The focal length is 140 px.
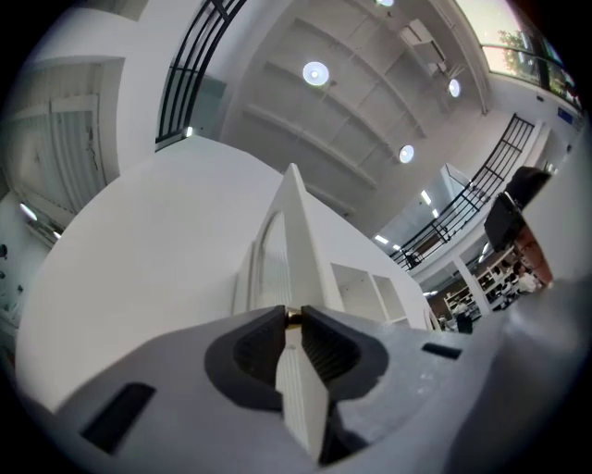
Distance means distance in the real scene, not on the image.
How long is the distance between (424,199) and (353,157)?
11.418ft

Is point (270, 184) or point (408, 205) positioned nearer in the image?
point (270, 184)

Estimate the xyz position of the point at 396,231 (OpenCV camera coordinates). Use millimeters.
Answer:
(4435, -218, 5403)

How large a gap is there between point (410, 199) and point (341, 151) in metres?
3.184

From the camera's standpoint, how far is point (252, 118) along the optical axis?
10.322 ft

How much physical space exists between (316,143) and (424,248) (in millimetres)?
4995

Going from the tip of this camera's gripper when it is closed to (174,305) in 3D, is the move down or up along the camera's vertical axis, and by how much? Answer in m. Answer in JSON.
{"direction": "down", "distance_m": 0.203}

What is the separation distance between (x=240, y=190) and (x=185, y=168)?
1.716ft

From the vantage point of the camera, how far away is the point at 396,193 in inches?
184.58

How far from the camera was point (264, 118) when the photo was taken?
3233 millimetres

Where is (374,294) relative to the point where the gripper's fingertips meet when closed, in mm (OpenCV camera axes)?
(436, 279, 592)

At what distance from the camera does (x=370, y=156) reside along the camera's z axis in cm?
433.2

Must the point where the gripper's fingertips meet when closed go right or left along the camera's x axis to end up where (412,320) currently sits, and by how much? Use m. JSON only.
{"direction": "right", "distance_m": 1.309}

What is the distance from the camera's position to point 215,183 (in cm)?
97.4

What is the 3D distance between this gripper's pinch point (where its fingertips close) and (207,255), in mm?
646

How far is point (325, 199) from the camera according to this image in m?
5.359

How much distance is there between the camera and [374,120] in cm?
337.8

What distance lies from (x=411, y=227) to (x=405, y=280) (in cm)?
504.1

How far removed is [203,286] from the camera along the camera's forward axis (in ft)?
1.631

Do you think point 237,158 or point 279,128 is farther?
point 279,128

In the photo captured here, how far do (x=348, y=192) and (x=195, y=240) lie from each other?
5629 millimetres

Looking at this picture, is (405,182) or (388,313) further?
(405,182)

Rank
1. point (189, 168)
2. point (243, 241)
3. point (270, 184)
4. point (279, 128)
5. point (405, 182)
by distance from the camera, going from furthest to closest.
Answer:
point (405, 182) > point (279, 128) > point (270, 184) > point (189, 168) > point (243, 241)

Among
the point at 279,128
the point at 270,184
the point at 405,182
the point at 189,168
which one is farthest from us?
the point at 405,182

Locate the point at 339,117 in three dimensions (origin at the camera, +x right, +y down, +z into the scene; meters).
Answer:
(1.350, -3.720, 3.425)

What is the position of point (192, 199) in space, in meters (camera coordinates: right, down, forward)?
(-0.661, -0.239, 0.754)

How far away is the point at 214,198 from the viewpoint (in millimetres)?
866
